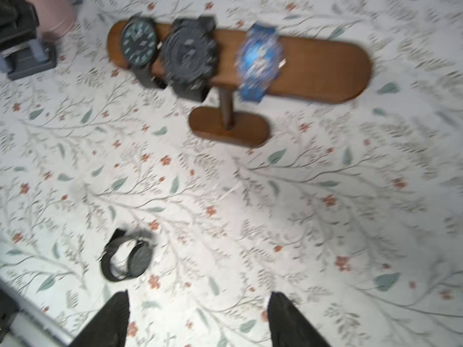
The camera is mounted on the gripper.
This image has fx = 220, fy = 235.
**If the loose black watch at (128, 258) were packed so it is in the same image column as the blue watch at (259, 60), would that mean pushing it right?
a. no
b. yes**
b

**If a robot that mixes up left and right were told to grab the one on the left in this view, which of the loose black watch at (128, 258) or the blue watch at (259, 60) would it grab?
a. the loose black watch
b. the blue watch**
b

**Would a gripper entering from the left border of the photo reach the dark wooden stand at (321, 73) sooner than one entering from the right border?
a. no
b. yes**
a

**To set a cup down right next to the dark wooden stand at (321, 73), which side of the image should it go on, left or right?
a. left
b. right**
b

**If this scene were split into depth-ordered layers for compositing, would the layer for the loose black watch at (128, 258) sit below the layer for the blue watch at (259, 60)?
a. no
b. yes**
b

